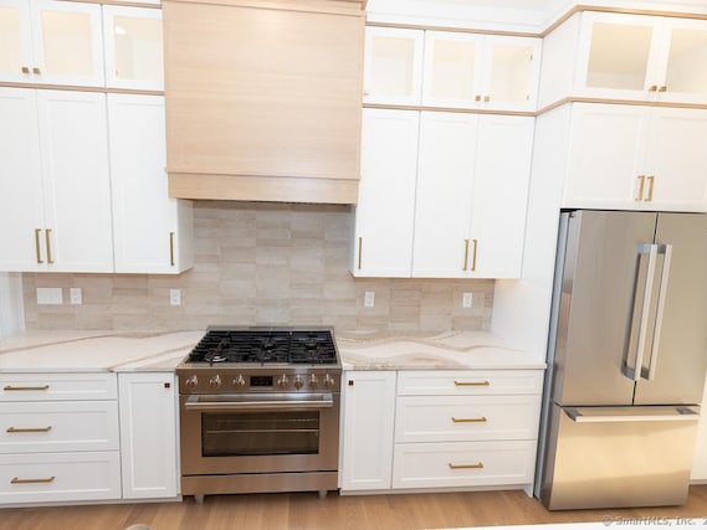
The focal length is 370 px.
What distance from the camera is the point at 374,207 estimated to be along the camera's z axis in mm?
2300

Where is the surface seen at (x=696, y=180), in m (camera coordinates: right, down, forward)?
(1.89, -0.47, 2.15)

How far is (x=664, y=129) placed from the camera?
2108mm

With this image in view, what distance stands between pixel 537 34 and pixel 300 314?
2.32m

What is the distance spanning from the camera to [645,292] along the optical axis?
2.02 m

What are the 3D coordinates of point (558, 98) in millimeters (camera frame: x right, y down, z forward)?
(1137, -927, 2123)

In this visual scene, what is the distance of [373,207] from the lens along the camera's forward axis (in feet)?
7.54

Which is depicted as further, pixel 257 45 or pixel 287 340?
pixel 287 340

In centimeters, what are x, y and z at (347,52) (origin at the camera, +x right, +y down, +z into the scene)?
(-4, -119, 207)

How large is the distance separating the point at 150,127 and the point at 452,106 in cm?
178

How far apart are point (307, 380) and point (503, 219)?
1.57m

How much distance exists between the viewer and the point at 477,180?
7.72ft

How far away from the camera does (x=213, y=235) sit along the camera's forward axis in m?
2.53

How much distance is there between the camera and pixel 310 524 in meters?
2.01

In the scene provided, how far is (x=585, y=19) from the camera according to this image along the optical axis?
199 cm

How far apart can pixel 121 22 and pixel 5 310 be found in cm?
197

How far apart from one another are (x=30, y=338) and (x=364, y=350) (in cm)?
213

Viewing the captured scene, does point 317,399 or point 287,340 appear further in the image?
point 287,340

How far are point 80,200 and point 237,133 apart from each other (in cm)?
100

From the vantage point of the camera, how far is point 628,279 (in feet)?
6.71
